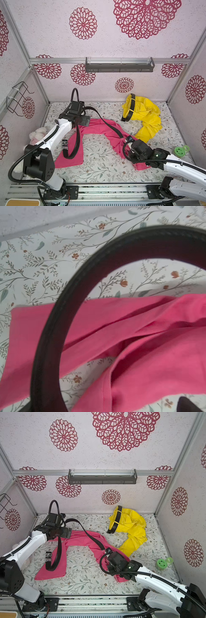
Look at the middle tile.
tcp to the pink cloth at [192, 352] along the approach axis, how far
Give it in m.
0.099 meters
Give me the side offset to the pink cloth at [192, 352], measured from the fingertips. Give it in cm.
right 11.5 centimeters
